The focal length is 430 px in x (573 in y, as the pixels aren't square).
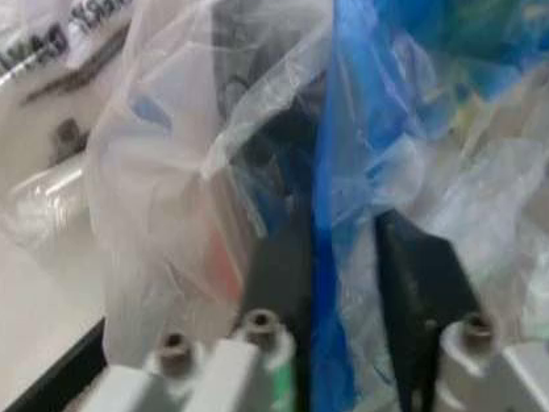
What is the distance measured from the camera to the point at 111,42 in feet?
1.33

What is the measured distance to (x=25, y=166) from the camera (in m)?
0.38

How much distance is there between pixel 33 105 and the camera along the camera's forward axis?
0.37 m

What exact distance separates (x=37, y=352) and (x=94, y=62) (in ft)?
0.89

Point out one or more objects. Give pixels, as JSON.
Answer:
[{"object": "garbage bag", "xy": [345, 178]}]

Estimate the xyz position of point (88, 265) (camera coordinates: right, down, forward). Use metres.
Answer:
(-0.212, 0.052, 0.509)

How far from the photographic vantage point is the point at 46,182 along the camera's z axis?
15.70 inches

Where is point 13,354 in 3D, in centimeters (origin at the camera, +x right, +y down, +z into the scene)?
(-28.4, 12.3, 48.5)

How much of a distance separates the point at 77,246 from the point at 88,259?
0.067 feet

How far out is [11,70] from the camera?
350 mm

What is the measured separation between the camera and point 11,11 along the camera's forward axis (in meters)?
0.34

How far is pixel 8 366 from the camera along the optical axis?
486 millimetres

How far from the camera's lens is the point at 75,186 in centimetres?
41.6
